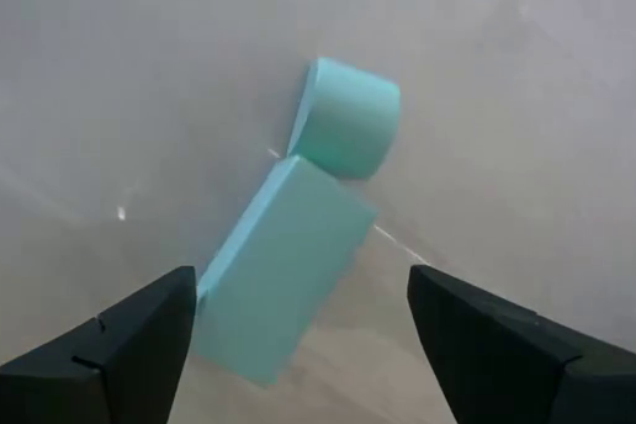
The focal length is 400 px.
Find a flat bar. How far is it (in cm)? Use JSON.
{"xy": [277, 277], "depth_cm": 12.6}
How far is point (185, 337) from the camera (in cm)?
9.6
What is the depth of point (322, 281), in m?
0.130
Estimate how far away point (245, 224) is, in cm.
13.6
